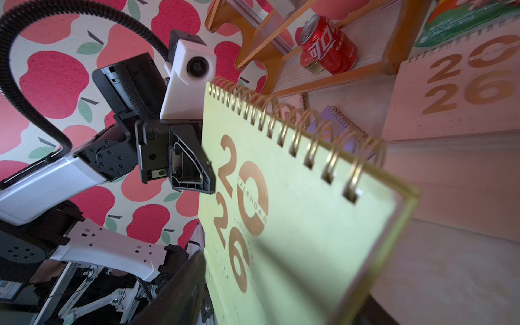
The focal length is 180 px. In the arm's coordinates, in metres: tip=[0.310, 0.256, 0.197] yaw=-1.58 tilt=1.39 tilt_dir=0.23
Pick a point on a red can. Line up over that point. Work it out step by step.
Red can: pixel (326, 44)
Where the gripper would land: (261, 262)
Gap right in the image ≈ 0.082 m
Gap up in the image ≈ 0.360 m
Image right, in the arm's axes = (cos(yaw), sin(yaw)) = (cos(-1.58), sin(-1.58)) = (-0.009, -1.000)
Image up, in the arm's axes = (-sin(yaw), cos(yaw)) = (1.000, -0.009)
Move = gap right × image right + gap up × image up = 0.082 × (-0.009, -1.000) + 0.360 × (1.000, -0.009) = (0.359, -0.085) m
New position = tip + move = (0.310, 0.256) + (0.359, -0.085) = (0.669, 0.171) m
Distance to move = √(0.359² + (-0.085)²) = 0.369 m
Lined up to begin with (within 0.02 m)? 0.369 ≥ 0.02, so no
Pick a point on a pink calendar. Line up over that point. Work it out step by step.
Pink calendar: pixel (450, 84)
Where the gripper would land: (261, 262)
Gap right in the image ≈ 0.148 m
Gap up in the image ≈ 0.179 m
Image right, in the arm's axes = (cos(yaw), sin(yaw)) = (cos(-1.58), sin(-1.58)) = (-0.009, -1.000)
Image up, in the arm's axes = (-sin(yaw), cos(yaw)) = (1.000, -0.009)
Move = gap right × image right + gap up × image up = 0.148 × (-0.009, -1.000) + 0.179 × (1.000, -0.009) = (0.178, -0.150) m
New position = tip + move = (0.310, 0.256) + (0.178, -0.150) = (0.488, 0.106) m
Distance to move = √(0.178² + (-0.150)²) = 0.233 m
Lined up to begin with (within 0.02 m)? 0.233 ≥ 0.02, so no
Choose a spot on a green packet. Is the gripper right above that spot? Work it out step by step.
Green packet: pixel (464, 25)
Where the gripper would land: (261, 262)
Gap right in the image ≈ 0.202 m
Gap up in the image ≈ 0.240 m
Image right, in the arm's axes = (cos(yaw), sin(yaw)) = (cos(-1.58), sin(-1.58)) = (-0.009, -1.000)
Image up, in the arm's axes = (-sin(yaw), cos(yaw)) = (1.000, -0.009)
Move = gap right × image right + gap up × image up = 0.202 × (-0.009, -1.000) + 0.240 × (1.000, -0.009) = (0.238, -0.204) m
New position = tip + move = (0.310, 0.256) + (0.238, -0.204) = (0.548, 0.052) m
Distance to move = √(0.238² + (-0.204)²) = 0.313 m
Lined up (within 0.02 m)? 0.313 ≥ 0.02, so no
